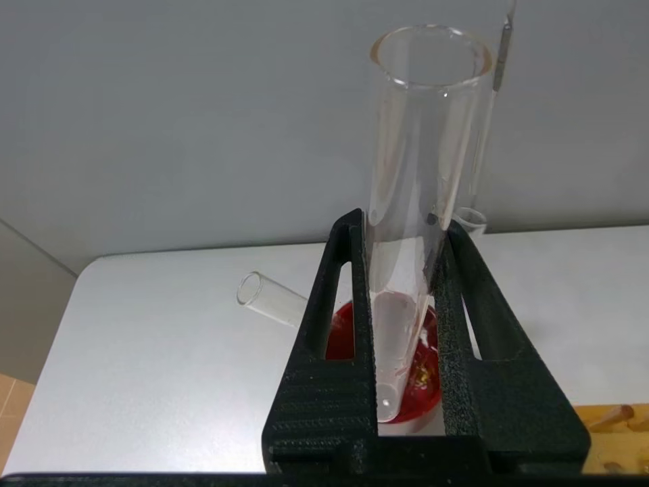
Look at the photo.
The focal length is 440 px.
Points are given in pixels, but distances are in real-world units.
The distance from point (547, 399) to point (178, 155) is 0.32 meters.
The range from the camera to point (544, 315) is 0.34 meters.
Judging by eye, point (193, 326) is 0.39 meters from the camera.
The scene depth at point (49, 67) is 0.27 meters.
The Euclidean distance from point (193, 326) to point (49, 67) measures 0.22 meters.
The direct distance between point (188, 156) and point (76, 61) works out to 0.09 meters.
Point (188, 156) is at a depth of 0.34 meters.
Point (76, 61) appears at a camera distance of 0.27 meters.
